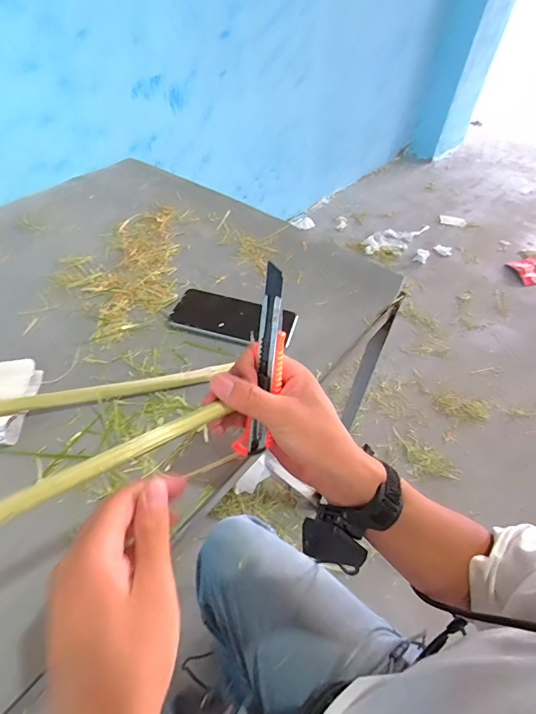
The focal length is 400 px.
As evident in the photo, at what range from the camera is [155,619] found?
0.214m

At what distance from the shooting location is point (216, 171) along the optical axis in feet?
5.571

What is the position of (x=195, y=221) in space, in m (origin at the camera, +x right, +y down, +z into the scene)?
(-0.126, -0.236, 0.692)

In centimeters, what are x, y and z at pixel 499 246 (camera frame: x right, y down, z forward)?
(137.7, -66.1, 237.1)

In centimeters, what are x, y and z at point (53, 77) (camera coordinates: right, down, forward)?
(-55.3, -72.0, 102.5)

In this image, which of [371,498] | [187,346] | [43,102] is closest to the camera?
[371,498]

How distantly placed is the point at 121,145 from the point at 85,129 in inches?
5.28

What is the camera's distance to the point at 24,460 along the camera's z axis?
1.272 ft

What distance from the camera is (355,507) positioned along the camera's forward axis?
0.341 meters

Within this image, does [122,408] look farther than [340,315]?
No

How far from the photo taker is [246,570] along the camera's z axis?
598 millimetres

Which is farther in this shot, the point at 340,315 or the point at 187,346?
the point at 340,315

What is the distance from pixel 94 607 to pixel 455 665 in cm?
26.9

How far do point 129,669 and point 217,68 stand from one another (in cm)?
163.6

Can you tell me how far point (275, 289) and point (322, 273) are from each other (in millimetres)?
316

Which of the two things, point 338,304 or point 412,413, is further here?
point 412,413

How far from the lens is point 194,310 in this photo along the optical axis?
525mm

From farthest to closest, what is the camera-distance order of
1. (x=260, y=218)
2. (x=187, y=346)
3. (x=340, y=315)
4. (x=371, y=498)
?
(x=260, y=218)
(x=340, y=315)
(x=187, y=346)
(x=371, y=498)

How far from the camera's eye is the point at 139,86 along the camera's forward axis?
1.234 meters

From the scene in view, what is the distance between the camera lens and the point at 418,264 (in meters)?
2.142

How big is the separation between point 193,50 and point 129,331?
4.036 ft

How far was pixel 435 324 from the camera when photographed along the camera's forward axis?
5.915 feet

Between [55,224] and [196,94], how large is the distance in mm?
1007
